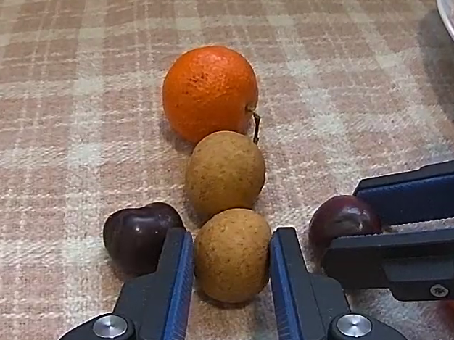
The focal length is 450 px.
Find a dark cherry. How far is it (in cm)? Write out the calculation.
Location: (133, 235)
Edges: (116, 265), (158, 202)
Size in pixels = √((158 − 116)² + (265 − 202)²) = 76 px
Physical size ≈ 2.2 cm
Distance from the camera = focal length × physical size ÷ size in pixels = 450 × 2.2 ÷ 76 = 13.0 cm
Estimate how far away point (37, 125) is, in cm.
16.6
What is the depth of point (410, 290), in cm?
10.5
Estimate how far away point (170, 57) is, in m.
0.201
